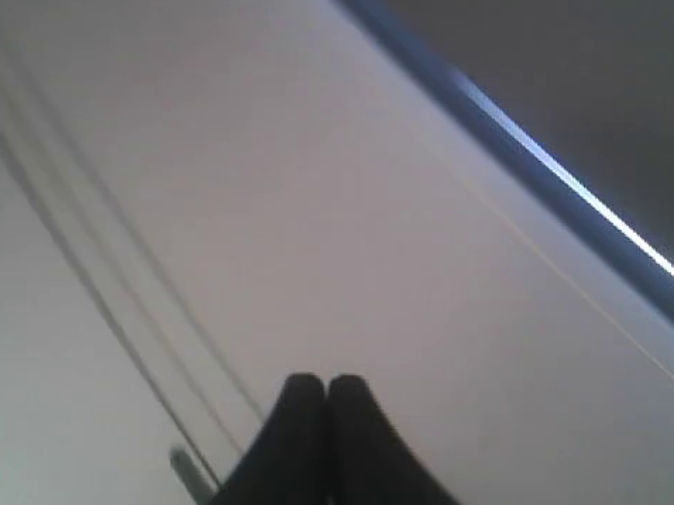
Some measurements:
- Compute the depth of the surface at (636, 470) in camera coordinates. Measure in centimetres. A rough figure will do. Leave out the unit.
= 31
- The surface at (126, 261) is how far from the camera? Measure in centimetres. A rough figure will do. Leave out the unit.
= 40
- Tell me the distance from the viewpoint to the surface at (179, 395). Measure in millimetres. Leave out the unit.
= 375
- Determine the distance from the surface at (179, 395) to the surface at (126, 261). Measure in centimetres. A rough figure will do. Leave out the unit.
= 8
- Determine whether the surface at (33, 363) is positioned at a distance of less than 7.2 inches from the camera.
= no
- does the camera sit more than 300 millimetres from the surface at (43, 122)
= yes
